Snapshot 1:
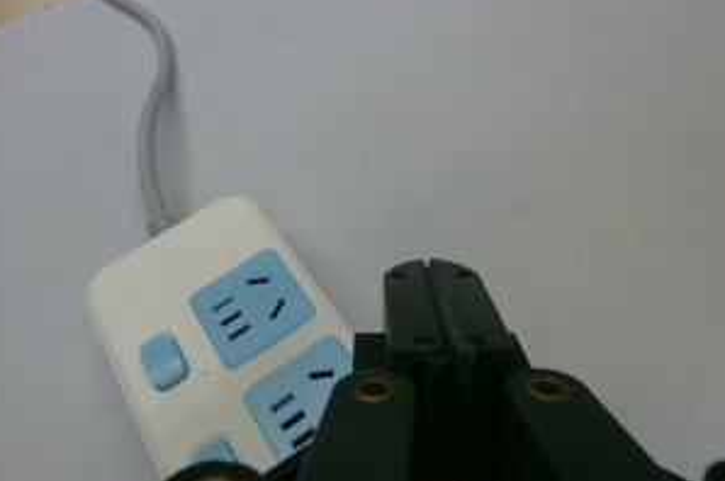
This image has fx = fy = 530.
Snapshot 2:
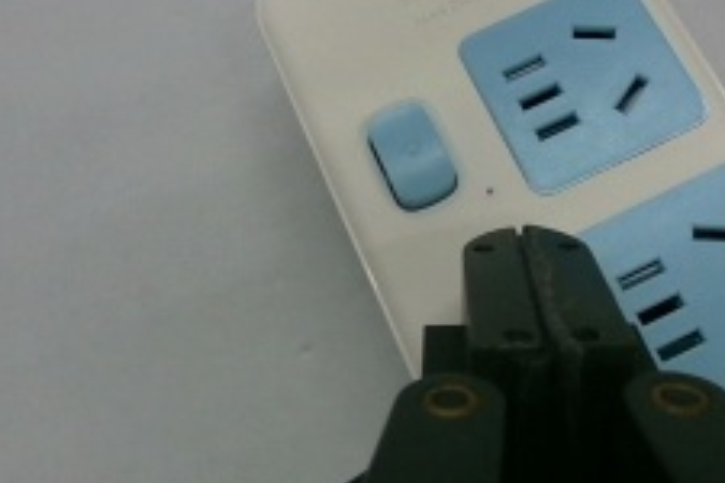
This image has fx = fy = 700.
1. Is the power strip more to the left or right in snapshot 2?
right
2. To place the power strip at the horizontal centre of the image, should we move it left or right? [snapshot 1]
right
